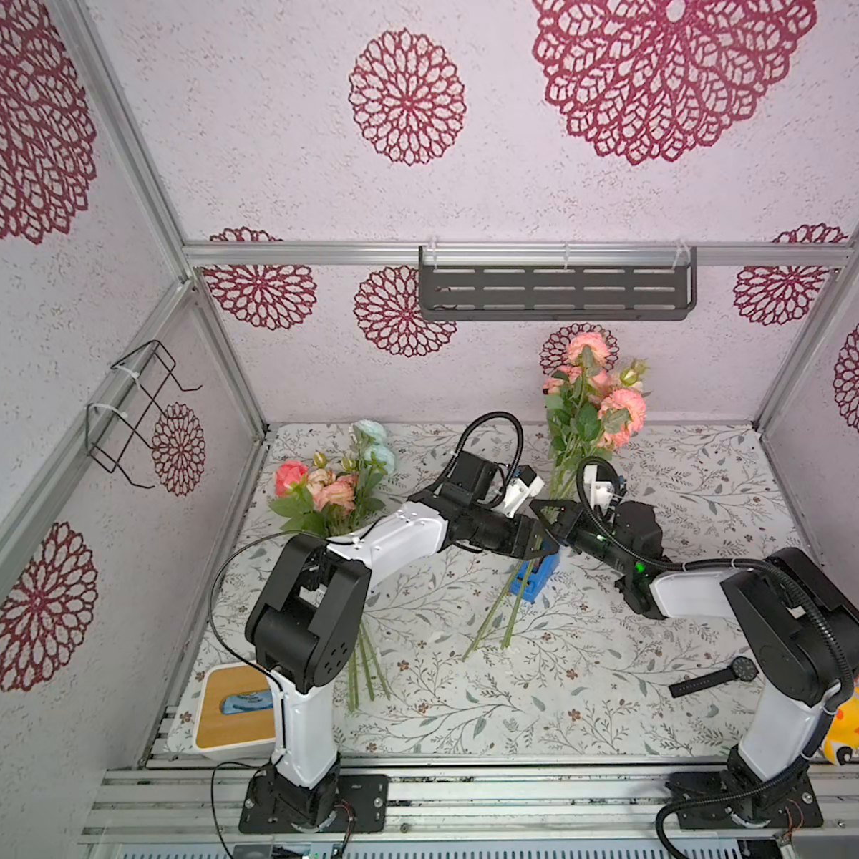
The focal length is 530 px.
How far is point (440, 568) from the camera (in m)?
1.001
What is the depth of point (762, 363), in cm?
116.9
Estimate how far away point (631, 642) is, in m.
0.911
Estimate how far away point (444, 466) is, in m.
1.163
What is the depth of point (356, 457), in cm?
109.6
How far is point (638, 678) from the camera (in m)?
0.871
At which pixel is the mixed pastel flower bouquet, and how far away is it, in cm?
(338, 493), 100.9 cm
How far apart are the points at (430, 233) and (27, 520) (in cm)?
71.4
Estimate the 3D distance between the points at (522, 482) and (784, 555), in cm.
39.3
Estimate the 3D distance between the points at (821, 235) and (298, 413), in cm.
111.6
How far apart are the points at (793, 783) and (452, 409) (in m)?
0.926
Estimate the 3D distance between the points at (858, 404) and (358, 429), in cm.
95.7
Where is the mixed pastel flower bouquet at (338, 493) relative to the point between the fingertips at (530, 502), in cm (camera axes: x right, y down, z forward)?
-35.7, -1.2, 10.3
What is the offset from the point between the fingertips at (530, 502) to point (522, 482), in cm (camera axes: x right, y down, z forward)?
-1.9, -3.5, -6.2
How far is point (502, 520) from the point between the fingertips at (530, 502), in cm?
10.3
